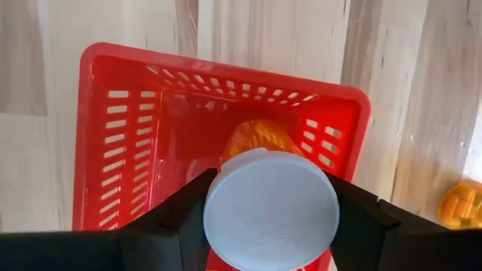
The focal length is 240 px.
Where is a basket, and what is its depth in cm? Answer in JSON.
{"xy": [166, 104], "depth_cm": 14.9}
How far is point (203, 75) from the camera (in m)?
0.099
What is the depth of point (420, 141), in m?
0.155
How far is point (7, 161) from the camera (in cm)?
15.8
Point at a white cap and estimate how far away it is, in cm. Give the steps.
Pixel: (272, 208)
Endpoints: (204, 209), (338, 209)
Span in pixels = 338 − 204 = 134 px
Actual span ≈ 4.3 cm
Depth = focal length × actual span / span in pixels = 240 × 4.3 / 134 = 7.7 cm
